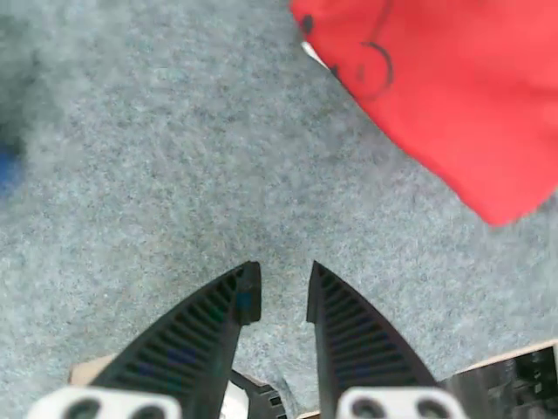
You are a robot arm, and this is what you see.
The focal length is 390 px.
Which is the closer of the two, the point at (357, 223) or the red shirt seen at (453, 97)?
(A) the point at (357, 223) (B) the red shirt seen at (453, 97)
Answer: B
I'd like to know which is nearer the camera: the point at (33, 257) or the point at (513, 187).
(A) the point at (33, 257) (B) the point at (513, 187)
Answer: B
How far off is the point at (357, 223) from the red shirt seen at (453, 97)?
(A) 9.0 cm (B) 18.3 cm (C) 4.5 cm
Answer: A
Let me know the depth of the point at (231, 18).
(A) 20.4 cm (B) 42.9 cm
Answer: A
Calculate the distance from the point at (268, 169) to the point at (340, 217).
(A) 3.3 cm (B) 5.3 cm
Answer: B
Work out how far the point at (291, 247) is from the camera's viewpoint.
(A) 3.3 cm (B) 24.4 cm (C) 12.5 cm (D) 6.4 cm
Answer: B
